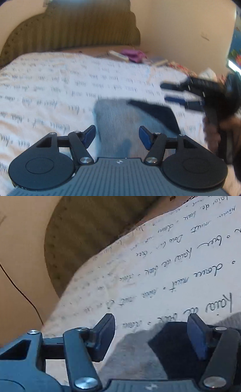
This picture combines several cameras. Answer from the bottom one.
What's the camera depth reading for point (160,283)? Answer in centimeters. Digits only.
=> 37.0
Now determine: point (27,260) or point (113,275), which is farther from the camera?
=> point (27,260)
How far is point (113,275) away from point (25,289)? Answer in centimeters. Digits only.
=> 63.4
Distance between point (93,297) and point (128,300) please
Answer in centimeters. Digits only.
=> 17.0
